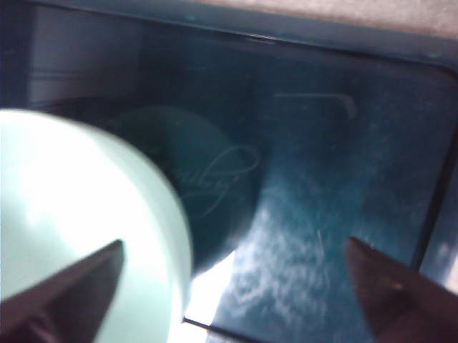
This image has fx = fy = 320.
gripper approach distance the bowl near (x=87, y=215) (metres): 0.038
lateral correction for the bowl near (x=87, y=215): left
